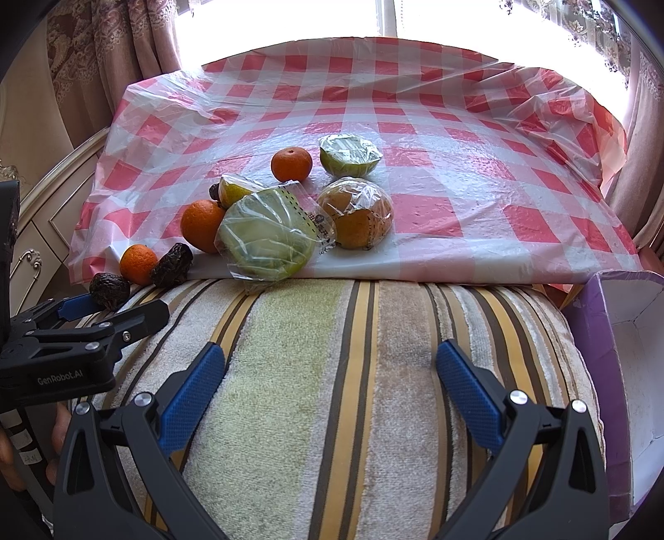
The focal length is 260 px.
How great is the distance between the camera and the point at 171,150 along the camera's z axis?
0.361 metres

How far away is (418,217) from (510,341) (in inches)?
4.87

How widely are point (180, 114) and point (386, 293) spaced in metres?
0.512

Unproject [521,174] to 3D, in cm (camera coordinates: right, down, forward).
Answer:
(25.0, -13.0, 24.8)

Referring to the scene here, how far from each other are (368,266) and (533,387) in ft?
0.418

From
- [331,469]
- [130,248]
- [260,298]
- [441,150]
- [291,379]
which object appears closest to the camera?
[331,469]

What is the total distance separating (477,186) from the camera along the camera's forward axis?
0.747 ft

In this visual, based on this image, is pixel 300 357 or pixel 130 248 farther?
pixel 130 248

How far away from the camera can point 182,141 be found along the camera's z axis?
0.376 metres

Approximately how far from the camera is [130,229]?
23.5cm

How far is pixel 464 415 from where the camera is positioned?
0.074 meters

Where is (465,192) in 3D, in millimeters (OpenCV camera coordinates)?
(134, -80, 220)

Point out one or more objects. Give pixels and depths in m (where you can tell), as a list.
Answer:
- purple-edged box [601, 332]
- striped towel-covered cushion [332, 374]: 0.099 m

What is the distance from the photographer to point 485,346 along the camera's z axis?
4.37 inches

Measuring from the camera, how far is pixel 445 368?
9.5cm

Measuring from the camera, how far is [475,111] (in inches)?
17.02

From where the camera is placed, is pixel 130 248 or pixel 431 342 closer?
pixel 431 342

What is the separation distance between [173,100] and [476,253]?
575 mm
